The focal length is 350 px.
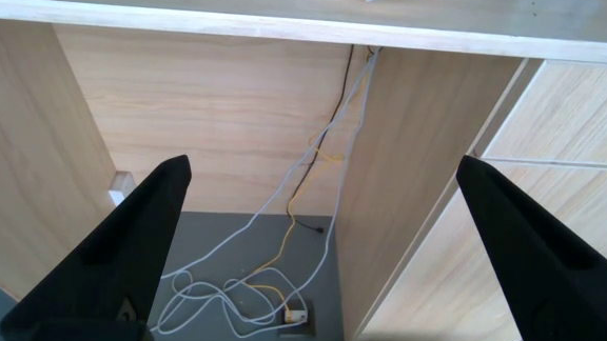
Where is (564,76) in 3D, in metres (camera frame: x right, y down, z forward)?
(0.219, -0.079, 0.296)

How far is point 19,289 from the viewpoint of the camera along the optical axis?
739 millimetres

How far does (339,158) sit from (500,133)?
0.745 metres

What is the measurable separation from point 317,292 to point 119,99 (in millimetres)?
826

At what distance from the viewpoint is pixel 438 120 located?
20.96 inches

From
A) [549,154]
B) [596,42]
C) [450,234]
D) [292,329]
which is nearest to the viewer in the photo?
[596,42]

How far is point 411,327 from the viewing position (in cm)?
82.4

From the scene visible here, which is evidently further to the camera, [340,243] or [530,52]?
[340,243]

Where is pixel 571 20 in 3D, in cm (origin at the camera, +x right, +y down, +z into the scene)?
(23.4, -13.1, 30.9)

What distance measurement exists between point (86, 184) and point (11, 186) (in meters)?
0.264

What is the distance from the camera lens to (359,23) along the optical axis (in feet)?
0.822

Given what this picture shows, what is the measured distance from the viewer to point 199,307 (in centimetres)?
108.7

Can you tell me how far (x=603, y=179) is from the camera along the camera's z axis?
0.397 m

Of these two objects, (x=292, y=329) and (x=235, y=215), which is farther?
(x=235, y=215)

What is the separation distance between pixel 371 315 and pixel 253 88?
63.2 cm

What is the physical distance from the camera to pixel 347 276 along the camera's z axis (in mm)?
1066

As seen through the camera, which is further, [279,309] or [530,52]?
[279,309]

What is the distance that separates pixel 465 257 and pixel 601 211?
18.6cm

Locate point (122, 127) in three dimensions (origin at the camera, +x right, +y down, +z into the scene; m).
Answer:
(-0.524, -0.123, 1.021)

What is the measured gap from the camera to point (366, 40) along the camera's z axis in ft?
0.841

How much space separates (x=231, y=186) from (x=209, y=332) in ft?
1.528

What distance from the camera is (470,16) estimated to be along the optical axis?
28.2 centimetres

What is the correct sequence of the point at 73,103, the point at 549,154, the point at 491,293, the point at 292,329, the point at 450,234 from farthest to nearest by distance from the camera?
the point at 292,329 → the point at 73,103 → the point at 491,293 → the point at 450,234 → the point at 549,154
